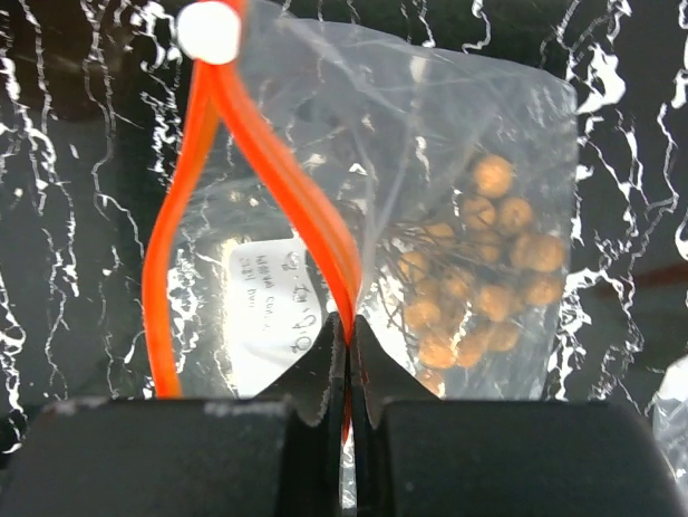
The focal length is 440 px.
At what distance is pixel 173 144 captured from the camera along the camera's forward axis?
0.33 meters

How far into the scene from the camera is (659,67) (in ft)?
0.95

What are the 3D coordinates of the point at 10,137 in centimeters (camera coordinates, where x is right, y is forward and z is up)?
(-25.6, 33.8, 9.2)

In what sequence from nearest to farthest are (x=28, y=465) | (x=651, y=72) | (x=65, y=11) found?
(x=28, y=465) → (x=651, y=72) → (x=65, y=11)

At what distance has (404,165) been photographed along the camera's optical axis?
0.32m

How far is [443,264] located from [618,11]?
0.20 meters

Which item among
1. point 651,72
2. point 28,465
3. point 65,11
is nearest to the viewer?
point 28,465

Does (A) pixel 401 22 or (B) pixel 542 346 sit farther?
(B) pixel 542 346

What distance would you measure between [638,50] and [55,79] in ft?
1.35

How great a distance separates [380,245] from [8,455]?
394 millimetres

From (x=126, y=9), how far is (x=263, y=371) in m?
0.29

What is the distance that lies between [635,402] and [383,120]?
0.30m

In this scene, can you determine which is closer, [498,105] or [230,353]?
[498,105]

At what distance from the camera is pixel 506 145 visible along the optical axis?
30.5cm

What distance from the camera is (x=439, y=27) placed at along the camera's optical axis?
295 millimetres

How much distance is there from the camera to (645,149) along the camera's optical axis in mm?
300

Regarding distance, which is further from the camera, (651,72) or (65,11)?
(65,11)

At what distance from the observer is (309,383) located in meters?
0.09

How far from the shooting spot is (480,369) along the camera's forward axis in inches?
13.37

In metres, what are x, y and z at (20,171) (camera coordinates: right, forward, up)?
(-0.252, 0.343, 0.068)

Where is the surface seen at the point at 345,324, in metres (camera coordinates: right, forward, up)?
(0.000, 0.130, -0.020)

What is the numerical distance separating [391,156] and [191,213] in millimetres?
158

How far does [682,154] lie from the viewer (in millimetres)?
298
